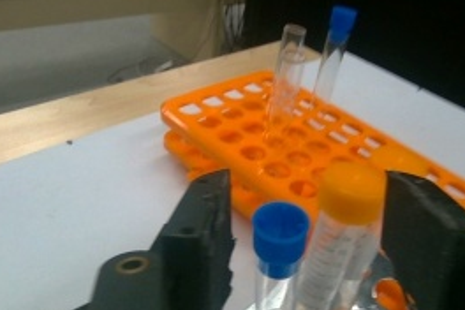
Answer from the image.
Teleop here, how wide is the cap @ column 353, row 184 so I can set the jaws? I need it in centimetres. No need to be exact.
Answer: 2
